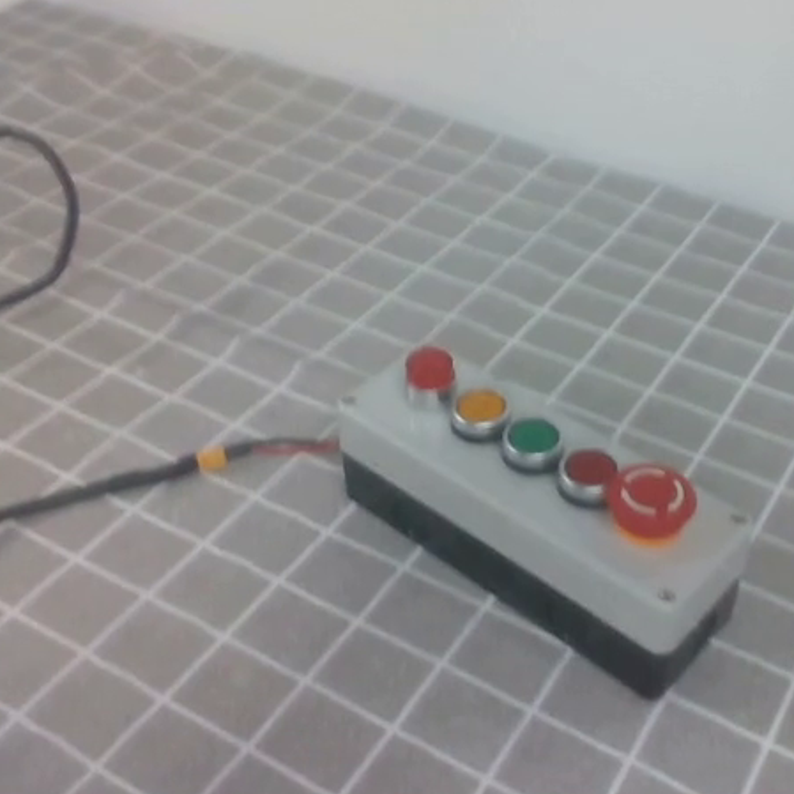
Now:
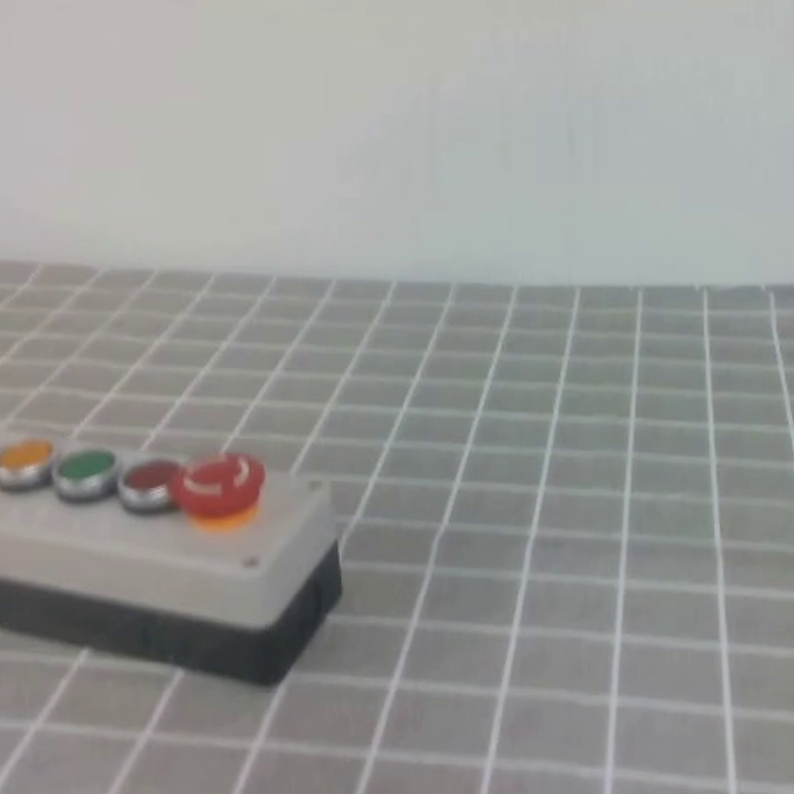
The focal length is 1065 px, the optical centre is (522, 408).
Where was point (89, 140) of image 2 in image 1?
[575, 27]
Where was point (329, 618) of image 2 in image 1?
[714, 641]
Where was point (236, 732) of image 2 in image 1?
[612, 740]
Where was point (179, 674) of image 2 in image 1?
[569, 653]
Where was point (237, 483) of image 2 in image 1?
[671, 509]
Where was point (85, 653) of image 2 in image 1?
[491, 600]
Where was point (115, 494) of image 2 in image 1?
[553, 474]
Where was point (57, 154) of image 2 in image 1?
[541, 34]
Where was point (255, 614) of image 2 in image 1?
[658, 642]
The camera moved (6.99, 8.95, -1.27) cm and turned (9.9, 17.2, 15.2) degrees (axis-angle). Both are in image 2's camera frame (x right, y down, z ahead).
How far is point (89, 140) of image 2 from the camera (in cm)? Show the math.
In image 1: (575, 27)
Lens distortion: small
Corrected for the turn = (575, 27) rotated by (-9.9, -17.2, -15.2) degrees = (178, 254)
Parallax in y = 254 − 140 = 114 px
Pixels from centre = 254 − 408 = -154 px
Depth = (focal length × move down − pixels from centre × move ahead) / parallax = (1065 × 8.95 − (-154) × (-1.27)) / 114 = (9531.75 − 195.58) / 114 = 9336.17 / 114 = 81.9 cm
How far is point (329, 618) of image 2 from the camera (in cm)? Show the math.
In image 1: (714, 641)
Lens distortion: small
Corrected for the turn = (714, 641) rotated by (-9.9, -17.2, -15.2) degrees = (478, 818)
Parallax in y = 818 − 618 = 200 px
Pixels from centre = 818 − 408 = 410 px
Depth = (focal length × move down − pixels from centre × move ahead) / parallax = (1065 × 8.95 − 410 × (-1.27)) / 200 = (9531.75 − (-520.7)) / 200 = 10052.45 / 200 = 50.3 cm
